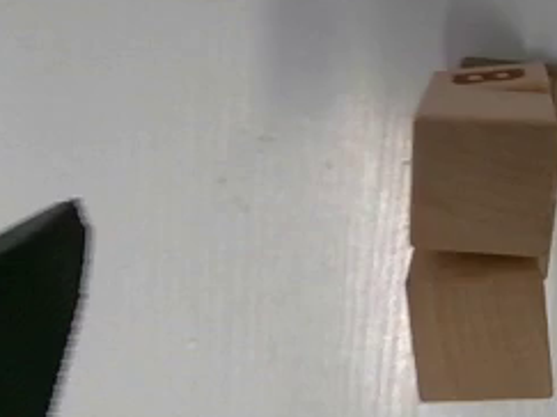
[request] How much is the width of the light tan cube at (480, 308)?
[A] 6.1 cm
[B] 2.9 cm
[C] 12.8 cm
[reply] [B] 2.9 cm
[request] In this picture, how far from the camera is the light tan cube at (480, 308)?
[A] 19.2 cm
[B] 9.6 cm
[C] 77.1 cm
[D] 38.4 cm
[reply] [A] 19.2 cm
